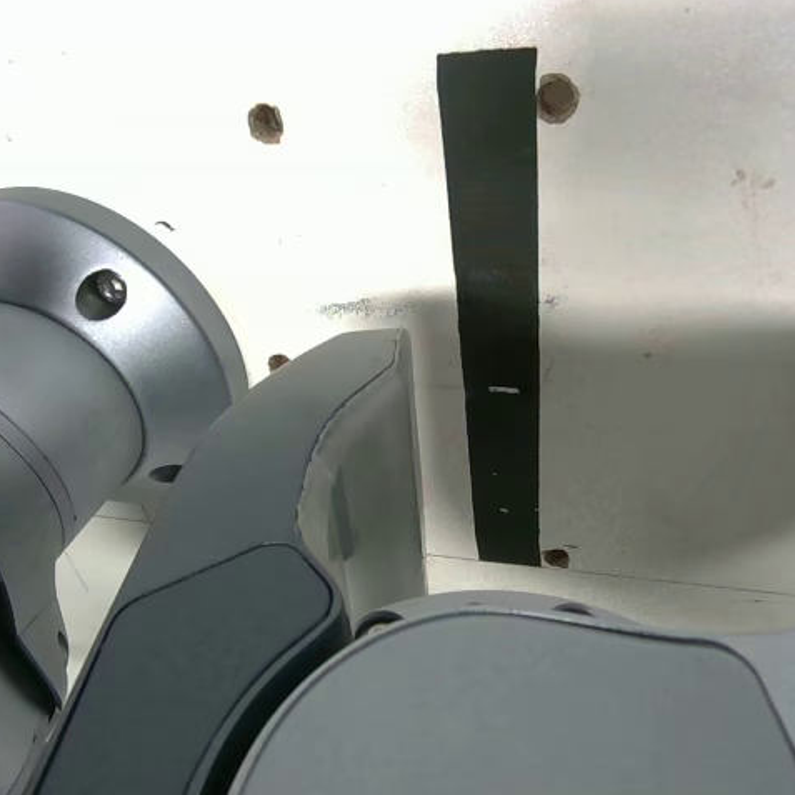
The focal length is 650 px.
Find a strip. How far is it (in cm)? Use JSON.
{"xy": [500, 314], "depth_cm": 16.1}
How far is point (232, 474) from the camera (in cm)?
8.6
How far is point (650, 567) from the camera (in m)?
0.20
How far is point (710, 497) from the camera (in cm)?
17.8
